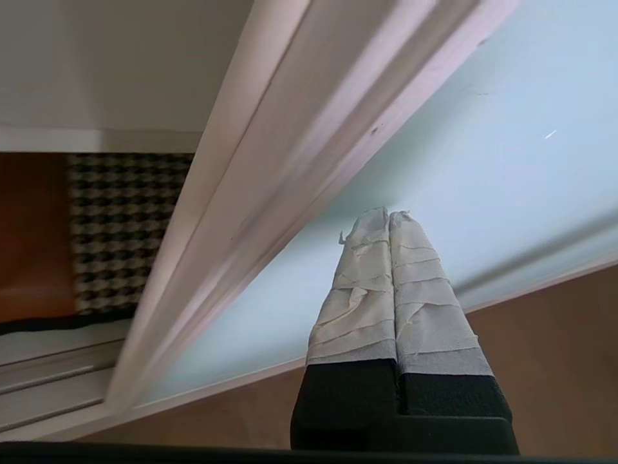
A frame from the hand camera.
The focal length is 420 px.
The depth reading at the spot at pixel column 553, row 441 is 107.4cm.
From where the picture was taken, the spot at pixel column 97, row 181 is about 54.6cm away.
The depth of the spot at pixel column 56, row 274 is 49.4cm.
